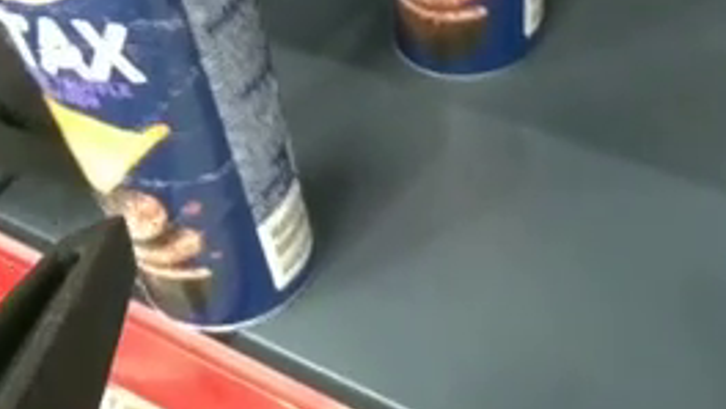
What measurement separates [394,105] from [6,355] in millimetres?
299

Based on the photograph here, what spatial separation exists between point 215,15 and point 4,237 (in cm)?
18.1

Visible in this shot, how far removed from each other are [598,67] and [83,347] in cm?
31.9

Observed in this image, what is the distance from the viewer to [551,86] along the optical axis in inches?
15.04

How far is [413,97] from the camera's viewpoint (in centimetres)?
38.8

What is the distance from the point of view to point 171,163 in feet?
0.816

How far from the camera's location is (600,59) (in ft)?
1.282

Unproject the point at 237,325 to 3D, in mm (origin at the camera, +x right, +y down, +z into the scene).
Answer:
(-43, 42, 311)

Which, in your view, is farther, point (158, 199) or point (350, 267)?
point (350, 267)

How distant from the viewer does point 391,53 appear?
0.409m

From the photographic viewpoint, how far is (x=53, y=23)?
0.717 feet

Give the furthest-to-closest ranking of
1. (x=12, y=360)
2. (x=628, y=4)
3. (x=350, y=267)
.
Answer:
(x=628, y=4), (x=350, y=267), (x=12, y=360)

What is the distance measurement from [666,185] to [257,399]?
0.561 ft

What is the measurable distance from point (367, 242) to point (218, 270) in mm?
69

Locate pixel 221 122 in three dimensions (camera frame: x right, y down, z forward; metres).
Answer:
(-0.037, -0.021, 0.247)

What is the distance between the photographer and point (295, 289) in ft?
1.044

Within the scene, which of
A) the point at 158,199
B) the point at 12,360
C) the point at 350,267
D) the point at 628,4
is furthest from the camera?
the point at 628,4

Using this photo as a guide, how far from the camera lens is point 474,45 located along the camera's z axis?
379mm

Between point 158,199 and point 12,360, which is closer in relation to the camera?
point 12,360

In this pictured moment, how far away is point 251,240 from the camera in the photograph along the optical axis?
0.284m

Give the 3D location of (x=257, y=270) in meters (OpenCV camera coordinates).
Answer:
(-0.034, 0.022, 0.295)

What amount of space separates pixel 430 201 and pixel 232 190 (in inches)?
4.08

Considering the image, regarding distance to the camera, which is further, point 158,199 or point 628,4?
point 628,4
